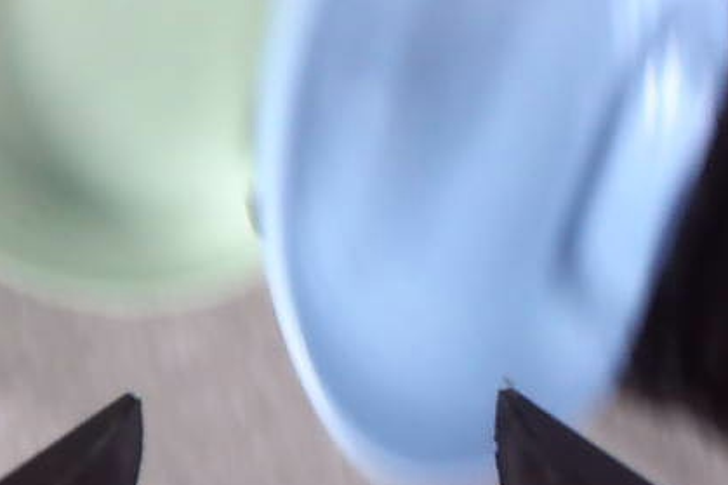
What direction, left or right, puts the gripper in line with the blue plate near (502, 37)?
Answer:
Should be right.
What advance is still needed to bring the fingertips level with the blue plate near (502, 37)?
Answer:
Something like 13.7 cm.
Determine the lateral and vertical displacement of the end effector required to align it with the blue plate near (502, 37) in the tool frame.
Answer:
Shift 5.6 cm right and 4.1 cm up.
